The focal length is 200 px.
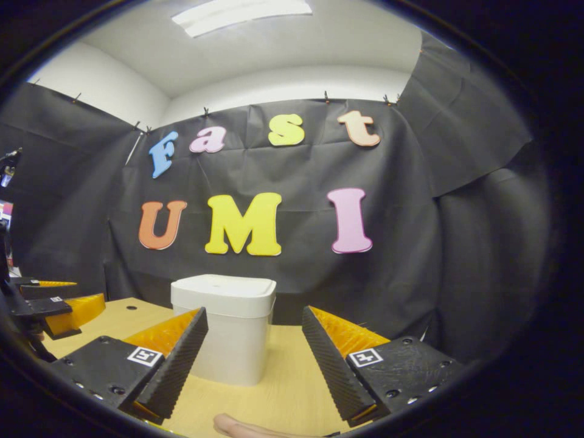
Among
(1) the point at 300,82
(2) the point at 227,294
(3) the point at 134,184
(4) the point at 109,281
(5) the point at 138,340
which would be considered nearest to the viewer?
(5) the point at 138,340

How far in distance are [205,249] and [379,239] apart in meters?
0.764

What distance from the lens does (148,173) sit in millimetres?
955

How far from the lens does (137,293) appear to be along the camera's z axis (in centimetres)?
74.4

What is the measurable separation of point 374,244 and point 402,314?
0.390m

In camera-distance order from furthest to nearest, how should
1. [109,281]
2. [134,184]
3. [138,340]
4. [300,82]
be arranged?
1. [300,82]
2. [134,184]
3. [109,281]
4. [138,340]

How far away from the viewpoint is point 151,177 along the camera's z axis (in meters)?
0.945

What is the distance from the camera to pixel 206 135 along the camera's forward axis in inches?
38.58

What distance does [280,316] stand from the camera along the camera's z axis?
0.727m

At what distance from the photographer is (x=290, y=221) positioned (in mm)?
823

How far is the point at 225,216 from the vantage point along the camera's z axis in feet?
2.784

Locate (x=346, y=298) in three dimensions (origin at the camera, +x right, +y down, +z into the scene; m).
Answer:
(0.238, 0.366, 0.718)

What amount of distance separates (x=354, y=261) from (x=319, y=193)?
0.355 m

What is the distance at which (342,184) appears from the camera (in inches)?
32.59

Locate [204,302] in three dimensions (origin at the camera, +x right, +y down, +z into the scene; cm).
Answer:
(-14.2, 16.1, 27.4)

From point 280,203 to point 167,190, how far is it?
2.117ft

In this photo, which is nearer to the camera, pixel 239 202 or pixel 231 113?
pixel 239 202

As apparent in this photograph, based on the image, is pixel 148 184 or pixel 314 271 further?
pixel 148 184

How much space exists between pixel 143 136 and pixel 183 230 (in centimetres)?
97.7

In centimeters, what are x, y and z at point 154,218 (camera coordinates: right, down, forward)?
(-74.1, -1.1, 86.0)

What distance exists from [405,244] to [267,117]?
1025mm

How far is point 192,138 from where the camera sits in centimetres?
98.4

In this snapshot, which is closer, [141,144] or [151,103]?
[141,144]
